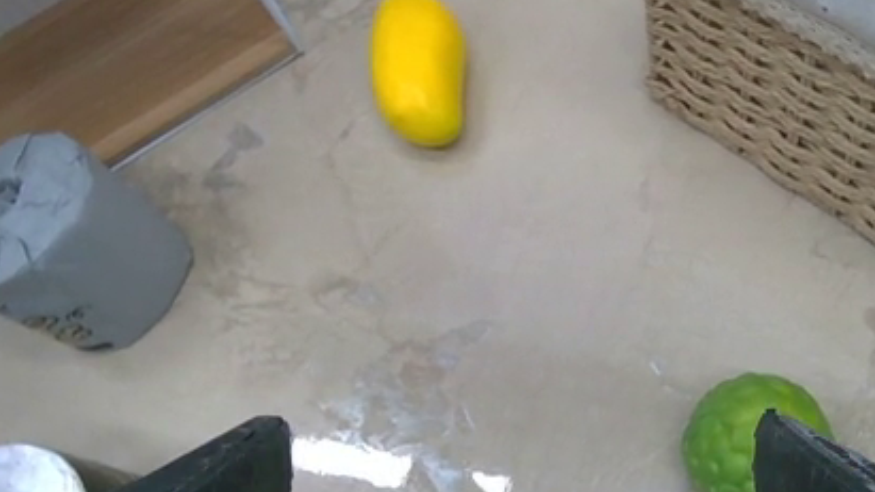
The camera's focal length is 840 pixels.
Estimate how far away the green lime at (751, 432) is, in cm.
41.4
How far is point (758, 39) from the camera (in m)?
0.42
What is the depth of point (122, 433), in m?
0.55
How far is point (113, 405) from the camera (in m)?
0.56
